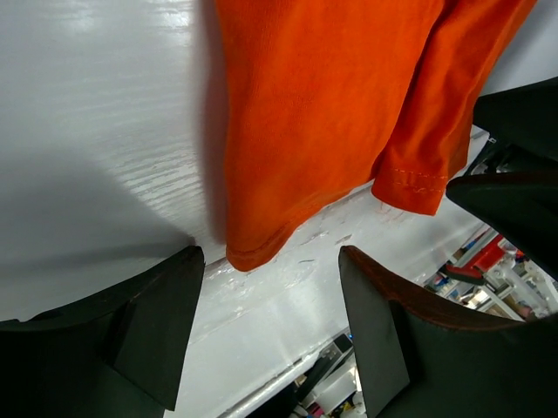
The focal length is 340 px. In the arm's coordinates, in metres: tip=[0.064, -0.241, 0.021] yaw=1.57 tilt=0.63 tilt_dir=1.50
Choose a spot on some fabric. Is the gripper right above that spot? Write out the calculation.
Fabric: pixel (353, 91)
Going straight down, the gripper lands at: (262, 243)
Gap right in the picture: about 0.039 m
Gap up in the picture: about 0.064 m
Picture right, in the arm's axes = (cos(yaw), sin(yaw)) = (cos(1.57), sin(1.57)) = (0.001, 1.000)
Picture up, in the arm's axes = (-sin(yaw), cos(yaw)) = (-1.000, 0.001)
Move = gap right * picture right + gap up * picture up = 0.039 * (0.001, 1.000) + 0.064 * (-1.000, 0.001) = (-0.064, 0.039) m
Goal = tip + move = (0.064, -0.241) + (-0.064, 0.039) = (0.000, -0.202) m
Length of the move = sqrt((-0.064)^2 + 0.039^2) = 0.075 m
Lined up (within 0.02 m)? 0.075 >= 0.02, so no
